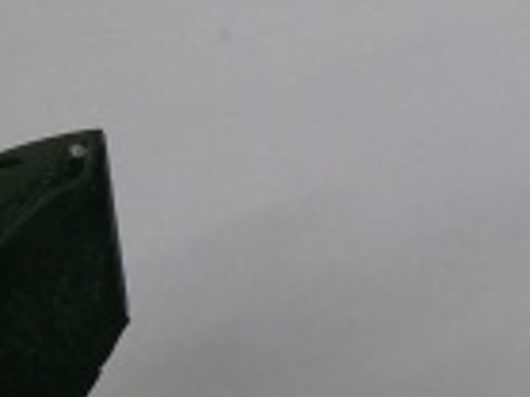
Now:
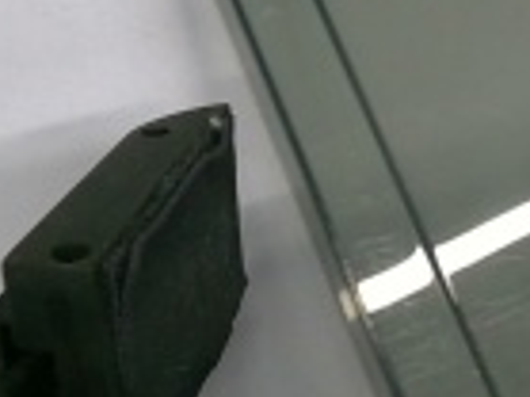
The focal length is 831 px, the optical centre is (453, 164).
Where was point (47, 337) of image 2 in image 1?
on the gripper
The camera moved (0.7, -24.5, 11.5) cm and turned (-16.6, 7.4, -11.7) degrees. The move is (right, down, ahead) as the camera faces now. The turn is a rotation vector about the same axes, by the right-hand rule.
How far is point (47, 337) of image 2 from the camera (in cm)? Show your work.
Match in image 1: it moves with the camera, so can't triangulate
Depth ≈ 6.3 cm
